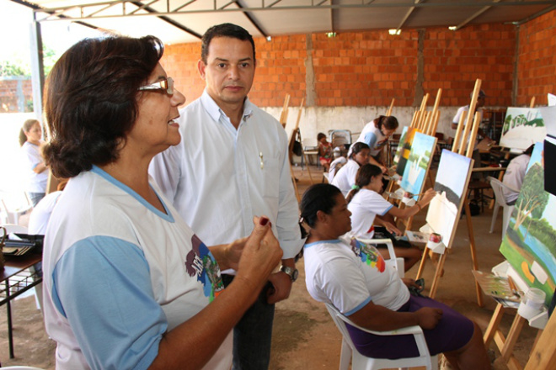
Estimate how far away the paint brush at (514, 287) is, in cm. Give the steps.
Edges: (508, 276), (518, 298)
Physical size across the line of sight ≈ 11.9 cm
Size in the image = √((518 - 508)² + (298 - 276)²) = 24 px
Focal length ≈ 410 px
Depth = focal length × physical size / size in the image = 410 × 11.9 / 24 = 203.3 cm
